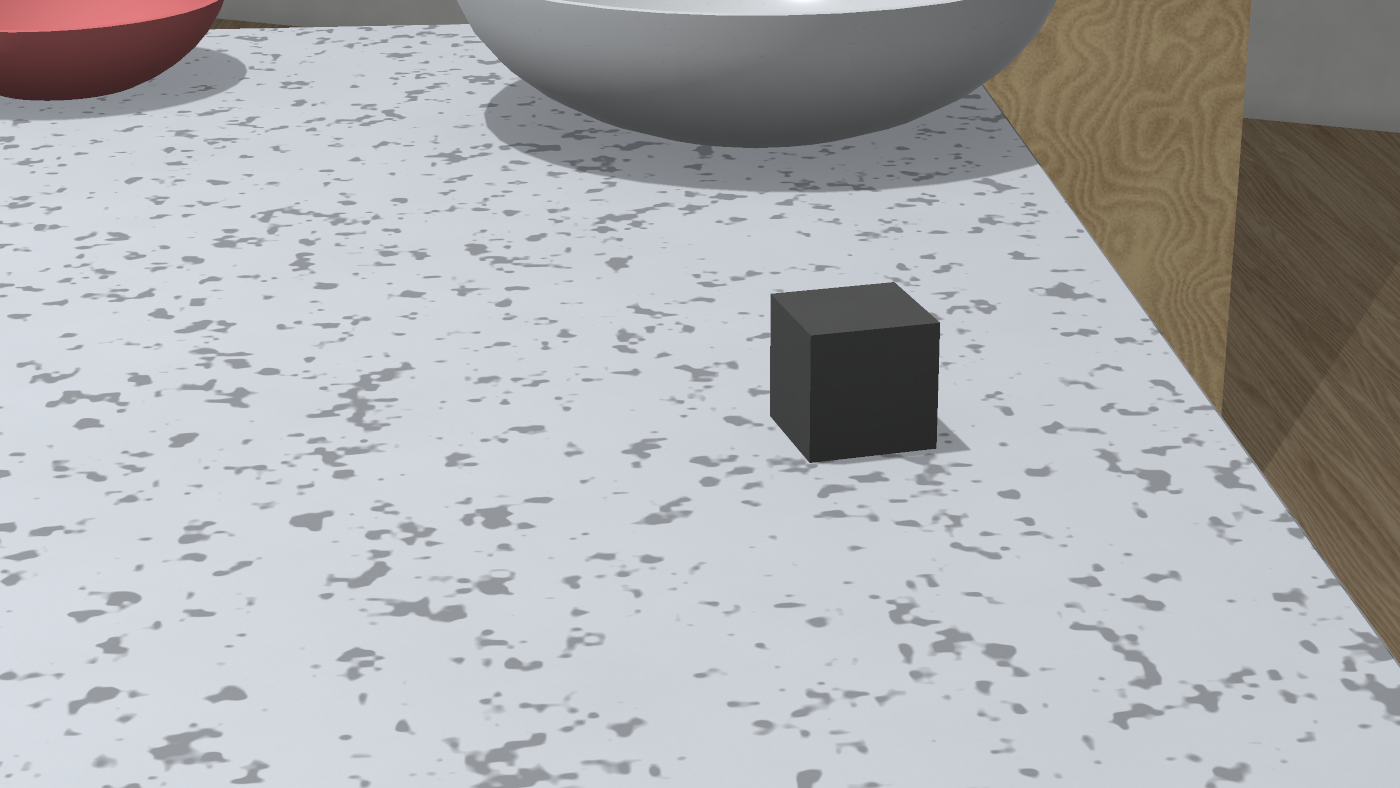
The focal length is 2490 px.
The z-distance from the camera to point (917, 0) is 82.6 cm.
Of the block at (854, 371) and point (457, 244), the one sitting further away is point (457, 244).
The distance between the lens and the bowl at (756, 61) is 68.3 cm.
